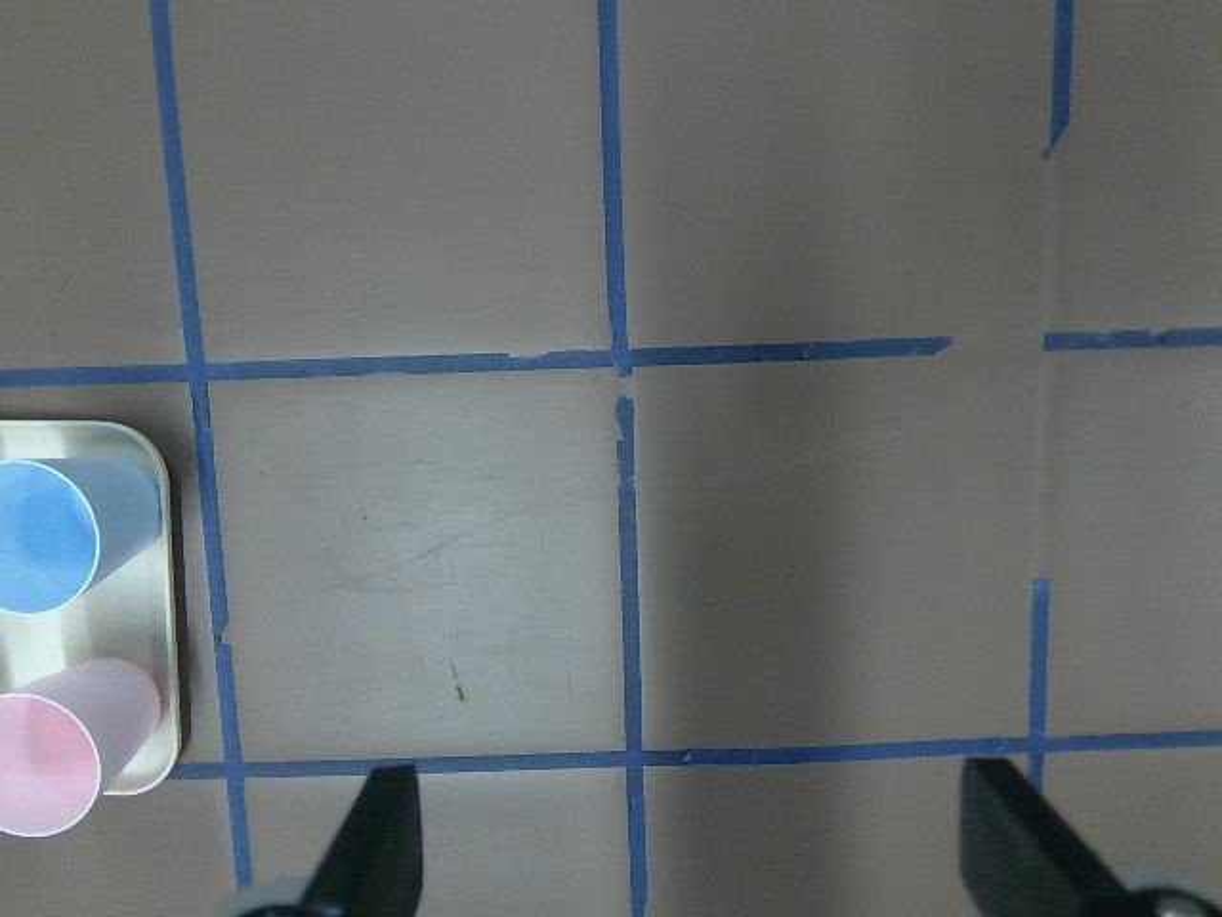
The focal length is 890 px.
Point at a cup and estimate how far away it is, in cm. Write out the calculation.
Position in the image: (65, 755)
Opposite edges: (80, 665), (80, 818)
Size in the image = 818 - 665 = 153 px
Real size ~ 8.1 cm
Depth = focal length * real size / size in the image = 890 * 8.1 / 153 = 47.1 cm
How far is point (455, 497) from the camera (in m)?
0.512
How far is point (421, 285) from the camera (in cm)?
49.5
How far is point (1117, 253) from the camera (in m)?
0.491
